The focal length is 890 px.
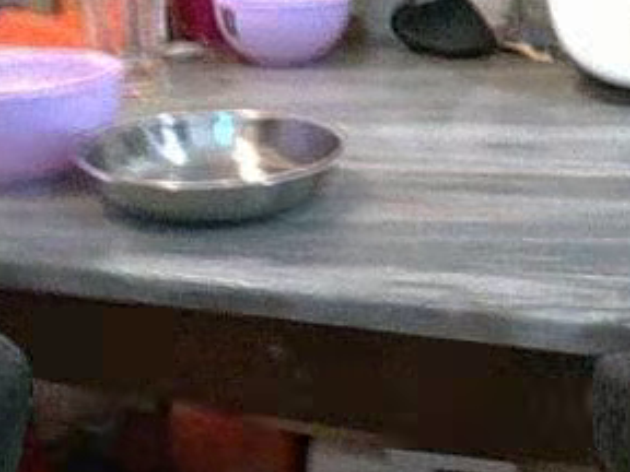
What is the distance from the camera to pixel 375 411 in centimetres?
42.1

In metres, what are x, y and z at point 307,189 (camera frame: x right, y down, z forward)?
(-0.005, -0.025, 0.481)

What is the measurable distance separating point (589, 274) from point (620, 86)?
33.6 centimetres

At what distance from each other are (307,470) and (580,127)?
1.906ft

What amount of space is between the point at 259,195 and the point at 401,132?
21.9 centimetres

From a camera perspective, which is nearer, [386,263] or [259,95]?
[386,263]

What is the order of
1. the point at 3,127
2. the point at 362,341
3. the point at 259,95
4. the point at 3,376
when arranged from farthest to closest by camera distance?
the point at 259,95, the point at 3,127, the point at 362,341, the point at 3,376

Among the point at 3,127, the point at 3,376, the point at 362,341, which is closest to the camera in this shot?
the point at 3,376

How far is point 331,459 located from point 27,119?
0.607 m

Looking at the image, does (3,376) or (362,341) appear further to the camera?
(362,341)

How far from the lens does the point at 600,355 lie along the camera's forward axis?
0.369 metres

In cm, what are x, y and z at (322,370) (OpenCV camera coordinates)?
(0.3, 6.3, 41.3)

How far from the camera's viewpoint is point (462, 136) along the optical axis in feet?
2.091

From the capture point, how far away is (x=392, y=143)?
619mm

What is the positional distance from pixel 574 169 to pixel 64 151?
31.1 centimetres

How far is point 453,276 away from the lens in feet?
1.368

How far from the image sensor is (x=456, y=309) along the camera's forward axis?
0.386 meters

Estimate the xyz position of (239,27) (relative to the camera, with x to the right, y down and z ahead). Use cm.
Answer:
(-7.4, -19.7, 86.4)

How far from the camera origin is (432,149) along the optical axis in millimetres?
608

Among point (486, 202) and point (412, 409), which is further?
point (486, 202)

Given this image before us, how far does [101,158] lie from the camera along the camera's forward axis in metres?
0.521

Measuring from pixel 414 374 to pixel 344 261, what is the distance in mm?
68

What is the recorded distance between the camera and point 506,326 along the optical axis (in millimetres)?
378
